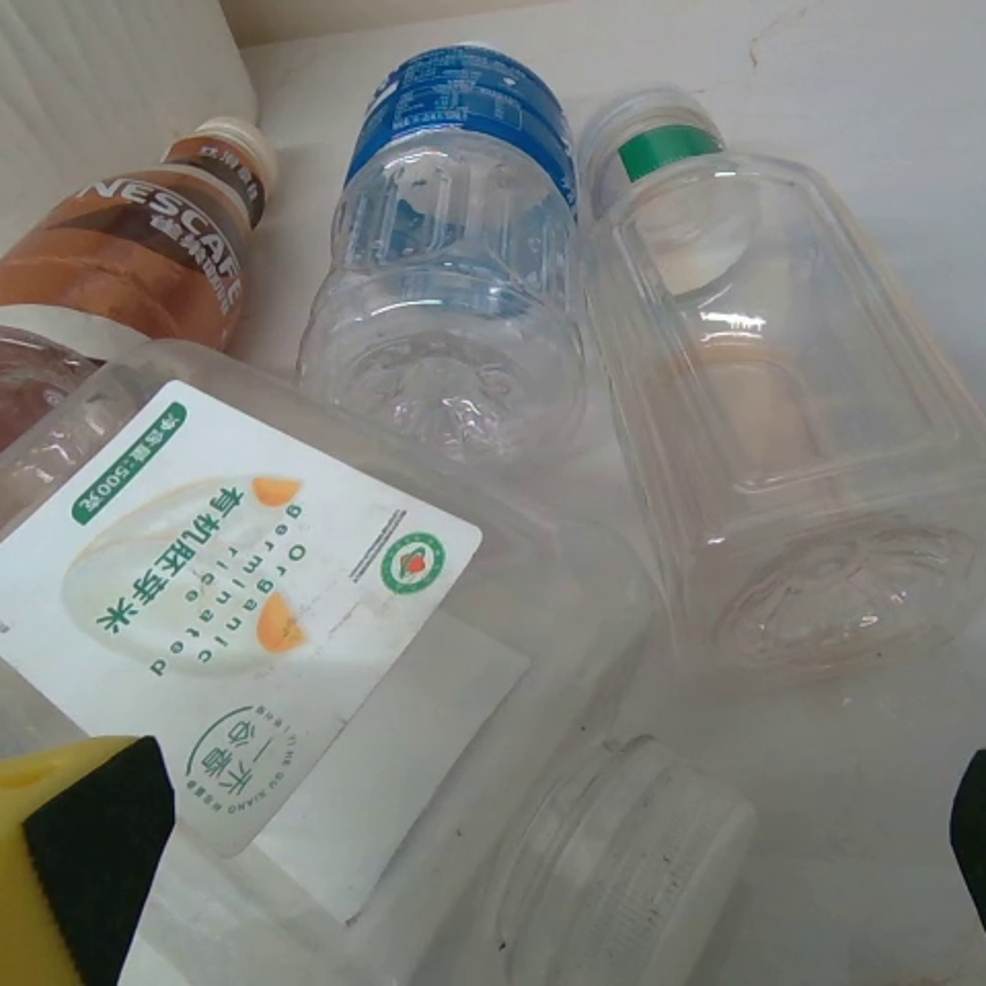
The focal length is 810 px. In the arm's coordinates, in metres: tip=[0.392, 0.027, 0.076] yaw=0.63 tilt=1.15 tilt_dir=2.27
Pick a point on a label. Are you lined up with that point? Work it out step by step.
Label: at (130, 570)
Going straight down, the gripper lands at: (604, 874)
Offset right in the image: about -0.069 m
Offset up in the image: about 0.038 m
Image right, in the arm's axes = (cos(yaw), sin(yaw)) = (cos(0.63), sin(0.63)) = (0.808, 0.589)
Image up, in the arm's axes = (-sin(yaw), cos(yaw)) = (-0.589, 0.808)
Move = offset right * image right + offset up * image up = -0.069 * (0.808, 0.589) + 0.038 * (-0.589, 0.808) = (-0.078, -0.010) m
Target = tip + move = (0.392, 0.027) + (-0.078, -0.010) = (0.314, 0.017) m
Distance to move = sqrt((-0.078)^2 + (-0.010)^2) = 0.079 m
Lined up (within 0.02 m)? 0.079 >= 0.02, so no
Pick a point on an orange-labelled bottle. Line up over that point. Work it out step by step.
Orange-labelled bottle: at (134, 261)
Going straight down, the gripper lands at: (604, 874)
Offset right in the image: about -0.102 m
Offset up in the image: about 0.129 m
Image right, in the arm's axes = (cos(yaw), sin(yaw)) = (cos(0.63), sin(0.63)) = (0.808, 0.589)
Image up, in the arm's axes = (-sin(yaw), cos(yaw)) = (-0.589, 0.808)
Move = offset right * image right + offset up * image up = -0.102 * (0.808, 0.589) + 0.129 * (-0.589, 0.808) = (-0.158, 0.044) m
Target = tip + move = (0.392, 0.027) + (-0.158, 0.044) = (0.234, 0.071) m
Distance to move = sqrt((-0.158)^2 + 0.044^2) = 0.164 m
Lined up to begin with (within 0.02 m)? 0.164 >= 0.02, so no
